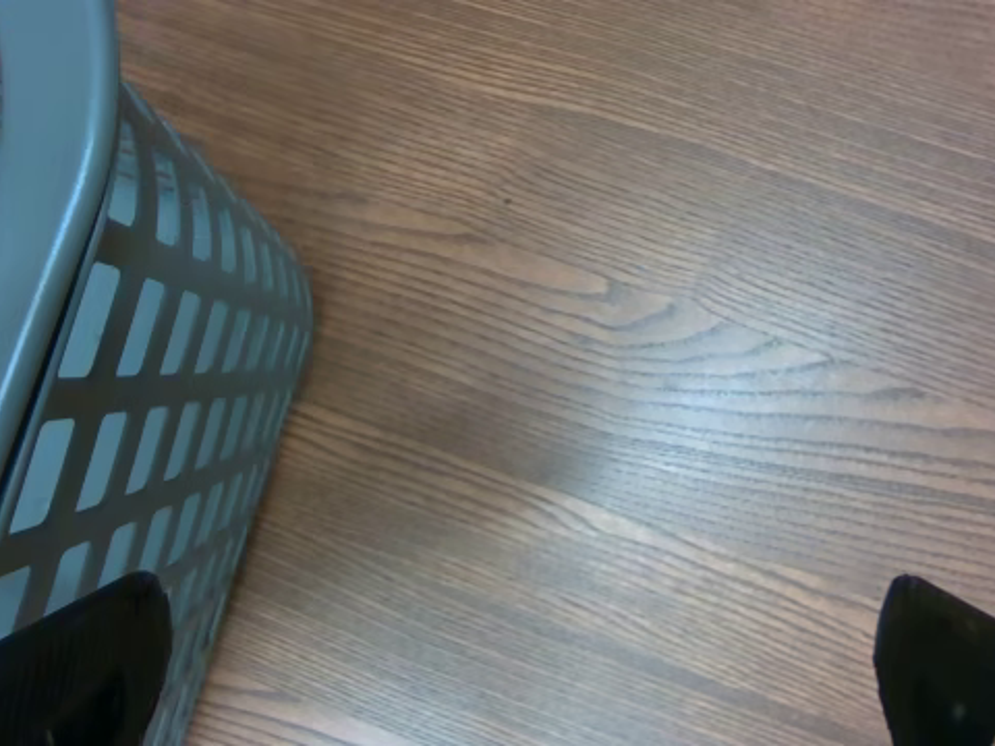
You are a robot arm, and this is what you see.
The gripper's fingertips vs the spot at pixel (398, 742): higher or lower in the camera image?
In the camera image, the gripper's fingertips appear higher than the spot at pixel (398, 742).
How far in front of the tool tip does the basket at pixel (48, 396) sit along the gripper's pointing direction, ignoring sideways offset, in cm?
About 5.6 centimetres, forward only.
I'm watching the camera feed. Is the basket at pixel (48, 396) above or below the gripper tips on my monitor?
The basket at pixel (48, 396) appears above the gripper tips in the shot.
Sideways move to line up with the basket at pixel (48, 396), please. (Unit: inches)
3.9 inches to the left.
